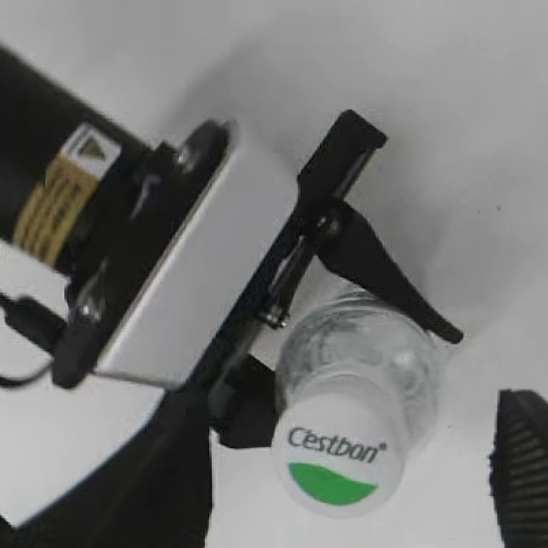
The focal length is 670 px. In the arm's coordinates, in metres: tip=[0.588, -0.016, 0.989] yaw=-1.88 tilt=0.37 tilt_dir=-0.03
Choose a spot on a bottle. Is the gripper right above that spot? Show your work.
Bottle: pixel (358, 369)
Where the gripper would land: (371, 399)
Error right in the image: about -0.004 m
Error up in the image: about 0.004 m
Image right, in the arm's axes = (cos(yaw), sin(yaw)) = (cos(-1.88), sin(-1.88)) = (-0.304, -0.953)
Image up, in the arm's axes = (-sin(yaw), cos(yaw)) = (0.953, -0.304)
Move = error right * image right + error up * image up = -0.004 * (-0.304, -0.953) + 0.004 * (0.953, -0.304) = (0.005, 0.003) m
Target = tip + move = (0.588, -0.016) + (0.005, 0.003) = (0.593, -0.013) m
Length of the move = sqrt(0.005^2 + 0.003^2) = 0.006 m
Lined up (within 0.02 m)? 0.006 < 0.02, so yes
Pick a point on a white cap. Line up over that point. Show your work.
White cap: pixel (340, 437)
Where the gripper would land: (371, 399)
Error right in the image: about -0.007 m
Error up in the image: about -0.008 m
Image right, in the arm's axes = (cos(yaw), sin(yaw)) = (cos(-1.88), sin(-1.88)) = (-0.304, -0.953)
Image up, in the arm's axes = (-sin(yaw), cos(yaw)) = (0.953, -0.304)
Move = error right * image right + error up * image up = -0.007 * (-0.304, -0.953) + (-0.008) * (0.953, -0.304) = (-0.005, 0.009) m
Target = tip + move = (0.588, -0.016) + (-0.005, 0.009) = (0.583, -0.007) m
Length of the move = sqrt((-0.005)^2 + 0.009^2) = 0.010 m
Lined up already (within 0.02 m)? 0.010 < 0.02, so yes
